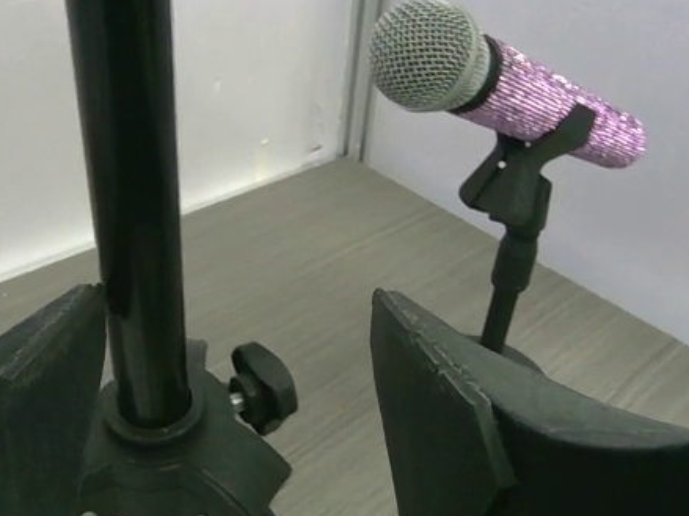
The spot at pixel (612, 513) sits 0.057 m from the camera.
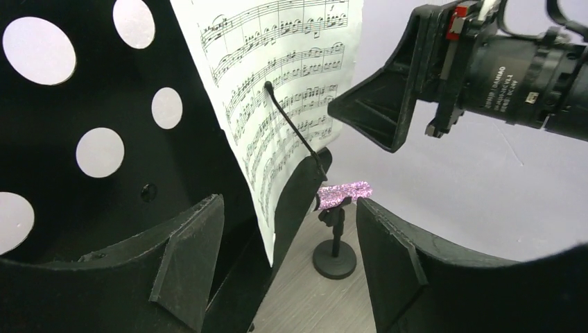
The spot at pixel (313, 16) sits 0.250 m from the camera.
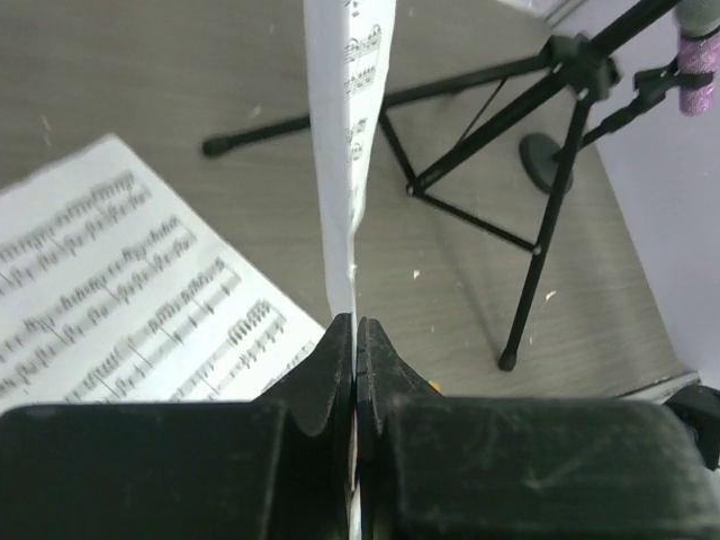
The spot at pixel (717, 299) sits 0.763 m from the camera.
